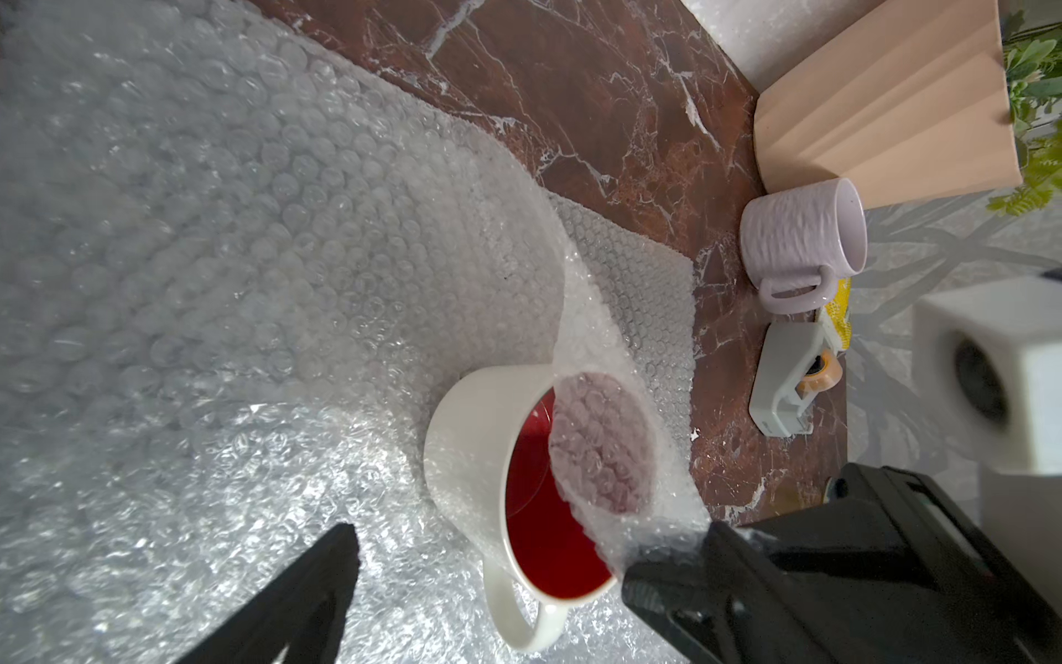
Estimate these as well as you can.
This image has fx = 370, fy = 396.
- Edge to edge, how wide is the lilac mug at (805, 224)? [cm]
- Best guess: 12.9 cm.
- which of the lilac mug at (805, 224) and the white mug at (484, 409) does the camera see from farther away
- I think the lilac mug.
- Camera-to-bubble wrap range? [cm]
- About 16.2 cm.
